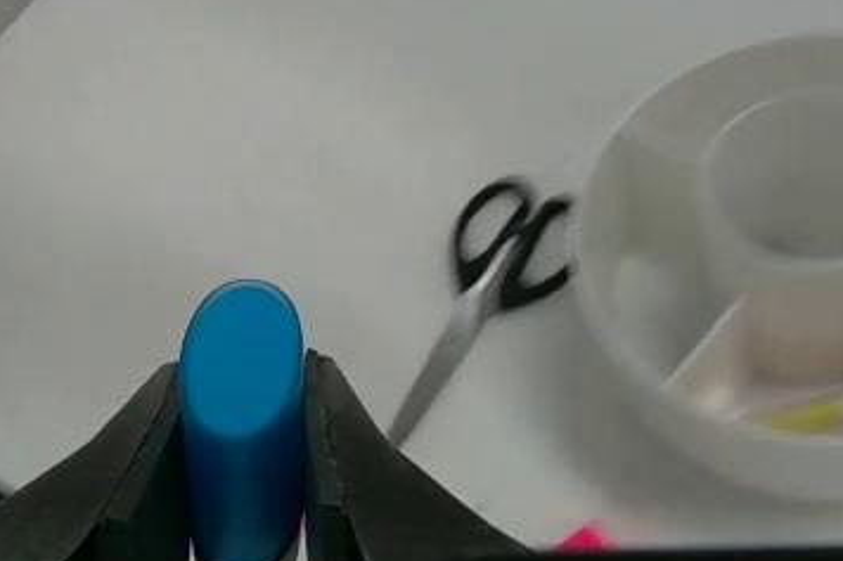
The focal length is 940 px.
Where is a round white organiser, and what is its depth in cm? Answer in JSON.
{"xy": [803, 218], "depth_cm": 29.1}
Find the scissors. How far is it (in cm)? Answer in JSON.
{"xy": [493, 275], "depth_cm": 42.9}
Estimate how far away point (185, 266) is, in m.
0.525
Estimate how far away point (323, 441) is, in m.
0.105
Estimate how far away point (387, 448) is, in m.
0.103
